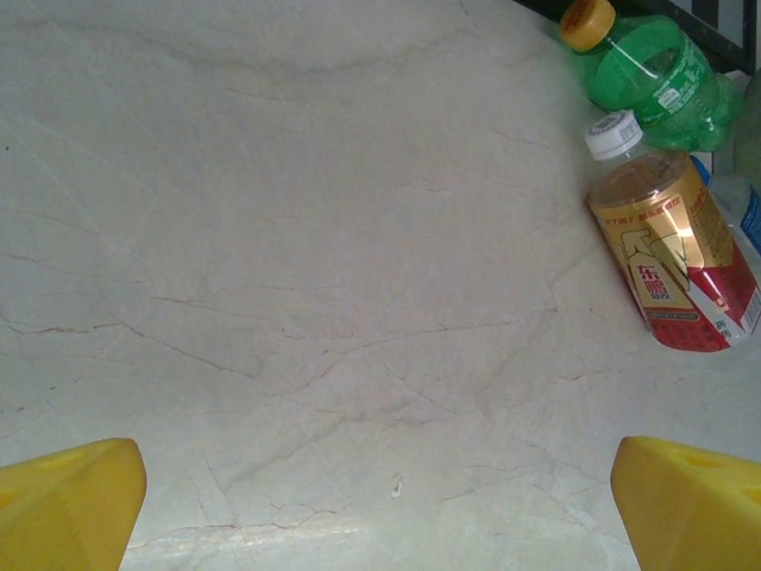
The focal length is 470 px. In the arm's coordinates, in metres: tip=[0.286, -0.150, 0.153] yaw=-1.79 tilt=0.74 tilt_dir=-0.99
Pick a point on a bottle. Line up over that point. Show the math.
Bottle: at (680, 261)
Where the gripper would land: (213, 382)
Offset right in the picture ≈ 0.277 m
Offset up in the picture ≈ 0.062 m
Picture right, in the arm's axes = (cos(yaw), sin(yaw)) = (cos(-1.79), sin(-1.79)) = (-0.217, -0.976)
Picture up, in the arm's axes = (-sin(yaw), cos(yaw)) = (0.976, -0.217)
Move = offset right × picture right + offset up × picture up = 0.277 × (-0.217, -0.976) + 0.062 × (0.976, -0.217) = (0.000, -0.284) m
New position = tip + move = (0.286, -0.150) + (0.000, -0.284) = (0.286, -0.434) m
Length of the move = √(0.000² + (-0.284)²) = 0.284 m
Lined up before moving (within 0.02 m)? 0.284 ≥ 0.02, so no
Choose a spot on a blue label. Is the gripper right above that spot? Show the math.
Blue label: at (752, 220)
Where the gripper would land: (213, 382)
Offset right in the picture ≈ 0.382 m
Offset up in the picture ≈ 0.098 m
Picture right, in the arm's axes = (cos(yaw), sin(yaw)) = (cos(-1.79), sin(-1.79)) = (-0.217, -0.976)
Picture up, in the arm's axes = (-sin(yaw), cos(yaw)) = (0.976, -0.217)
Move = offset right × picture right + offset up × picture up = 0.382 × (-0.217, -0.976) + 0.098 × (0.976, -0.217) = (0.013, -0.394) m
New position = tip + move = (0.286, -0.150) + (0.013, -0.394) = (0.299, -0.544) m
Length of the move = √(0.013² + (-0.394)²) = 0.394 m
Lined up (within 0.02 m)? 0.394 ≥ 0.02, so no
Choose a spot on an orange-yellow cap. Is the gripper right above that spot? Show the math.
Orange-yellow cap: at (587, 20)
Where the gripper would land: (213, 382)
Offset right in the picture ≈ 0.203 m
Offset up in the picture ≈ 0.204 m
Picture right, in the arm's axes = (cos(yaw), sin(yaw)) = (cos(-1.79), sin(-1.79)) = (-0.217, -0.976)
Picture up, in the arm's axes = (-sin(yaw), cos(yaw)) = (0.976, -0.217)
Move = offset right × picture right + offset up × picture up = 0.203 × (-0.217, -0.976) + 0.204 × (0.976, -0.217) = (0.155, -0.242) m
New position = tip + move = (0.286, -0.150) + (0.155, -0.242) = (0.441, -0.392) m
Length of the move = √(0.155² + (-0.242)²) = 0.287 m
Lined up (within 0.02 m)? 0.287 ≥ 0.02, so no
